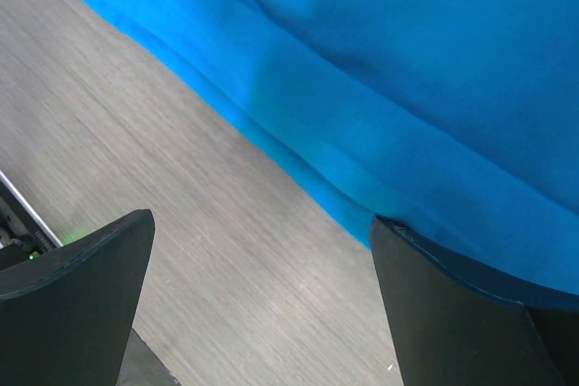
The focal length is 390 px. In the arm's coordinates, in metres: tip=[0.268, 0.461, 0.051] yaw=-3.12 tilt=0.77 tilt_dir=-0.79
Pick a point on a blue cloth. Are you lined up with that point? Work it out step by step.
Blue cloth: at (401, 71)
Spot straight below the gripper: (299, 195)
Offset right in the picture: about 0.040 m
Offset up in the picture: about 0.056 m
Picture right, in the arm's axes = (cos(yaw), sin(yaw)) = (cos(-3.12), sin(-3.12)) = (-1.000, -0.022)
Picture up, in the arm's axes = (-sin(yaw), cos(yaw)) = (0.022, -1.000)
Move = offset right * picture right + offset up * picture up = 0.040 * (-1.000, -0.022) + 0.056 * (0.022, -1.000) = (-0.039, -0.057) m
Goal = tip + move = (0.268, 0.461) + (-0.039, -0.057) = (0.229, 0.404) m
Length of the move = sqrt((-0.039)^2 + (-0.057)^2) = 0.069 m
Lined up (within 0.02 m)? 0.069 >= 0.02, so no
